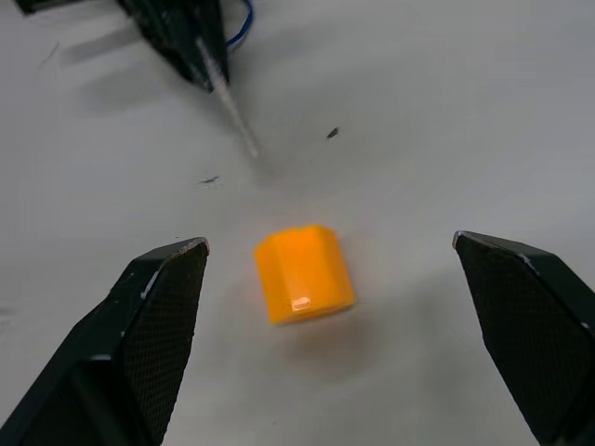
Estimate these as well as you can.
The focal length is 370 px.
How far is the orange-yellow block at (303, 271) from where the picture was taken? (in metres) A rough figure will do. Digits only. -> 0.12
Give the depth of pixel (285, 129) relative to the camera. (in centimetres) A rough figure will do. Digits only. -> 17
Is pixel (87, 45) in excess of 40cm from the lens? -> No.
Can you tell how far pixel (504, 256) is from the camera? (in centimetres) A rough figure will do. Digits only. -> 8
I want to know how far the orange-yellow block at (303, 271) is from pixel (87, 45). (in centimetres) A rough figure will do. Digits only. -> 17
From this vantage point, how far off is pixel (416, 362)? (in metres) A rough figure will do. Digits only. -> 0.12
